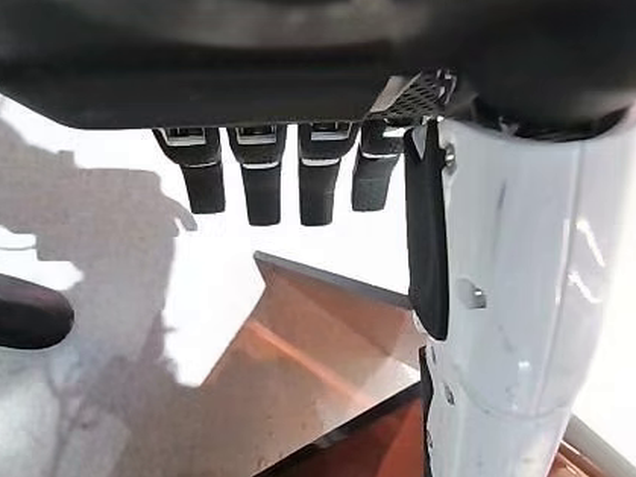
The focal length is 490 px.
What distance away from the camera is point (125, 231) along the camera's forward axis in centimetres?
49.5

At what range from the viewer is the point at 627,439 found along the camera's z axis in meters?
1.009

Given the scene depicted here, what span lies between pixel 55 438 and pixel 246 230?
0.939 ft

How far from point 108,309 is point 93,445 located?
0.442 ft

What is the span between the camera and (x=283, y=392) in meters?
0.582

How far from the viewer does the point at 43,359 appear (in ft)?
1.475

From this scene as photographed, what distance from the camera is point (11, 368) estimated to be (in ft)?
1.427

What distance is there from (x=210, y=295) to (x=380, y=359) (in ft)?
0.841

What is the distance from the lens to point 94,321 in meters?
0.475

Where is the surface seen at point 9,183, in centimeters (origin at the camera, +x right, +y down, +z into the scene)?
(-28.6, -5.1, 44.3)

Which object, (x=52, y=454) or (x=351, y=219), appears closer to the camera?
(x=52, y=454)

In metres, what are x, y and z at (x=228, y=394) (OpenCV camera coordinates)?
(-0.101, 0.176, 0.545)

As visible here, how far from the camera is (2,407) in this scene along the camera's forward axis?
1.408 feet

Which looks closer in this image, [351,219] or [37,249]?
[37,249]

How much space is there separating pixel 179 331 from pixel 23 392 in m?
0.155

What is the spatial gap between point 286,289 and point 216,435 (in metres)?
0.182

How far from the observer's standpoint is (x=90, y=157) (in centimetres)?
48.0

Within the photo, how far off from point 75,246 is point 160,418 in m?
0.198

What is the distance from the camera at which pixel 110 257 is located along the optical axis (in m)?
0.486

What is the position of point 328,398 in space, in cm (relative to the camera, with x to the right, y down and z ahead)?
(1.3, 20.2, 61.4)
